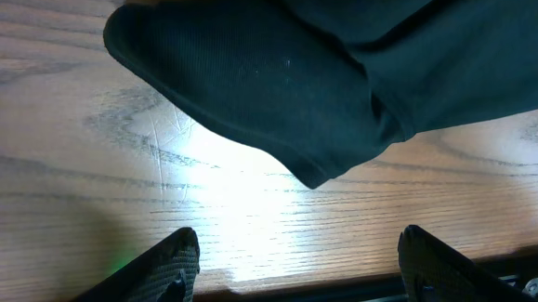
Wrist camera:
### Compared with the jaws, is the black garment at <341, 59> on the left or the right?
Right.

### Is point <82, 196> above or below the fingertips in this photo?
Above.

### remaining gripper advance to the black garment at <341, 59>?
89 millimetres.

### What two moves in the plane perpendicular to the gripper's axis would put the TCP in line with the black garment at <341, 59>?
23 millimetres to the right, 38 millimetres up.

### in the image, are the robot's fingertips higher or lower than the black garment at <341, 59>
Lower.

